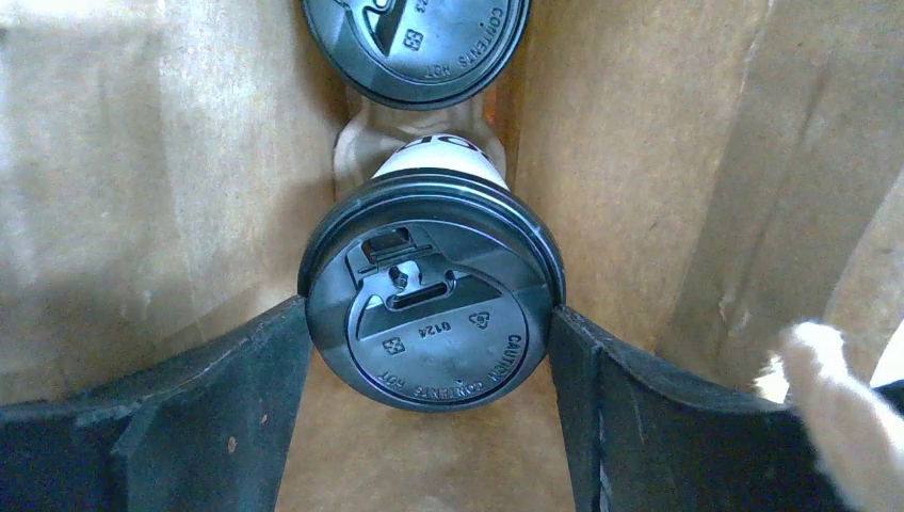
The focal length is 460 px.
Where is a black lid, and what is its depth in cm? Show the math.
Pixel: (431, 276)
Endpoints: (308, 248), (547, 330)
Apparent size = √((547 − 308)² + (330 − 248)²) = 253 px
Physical size ≈ 7.6 cm
Depth = focal length × physical size ÷ apparent size = 460 × 7.6 ÷ 253 = 13.8 cm
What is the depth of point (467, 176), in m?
0.134
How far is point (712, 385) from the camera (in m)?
0.080
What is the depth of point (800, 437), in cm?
4.4
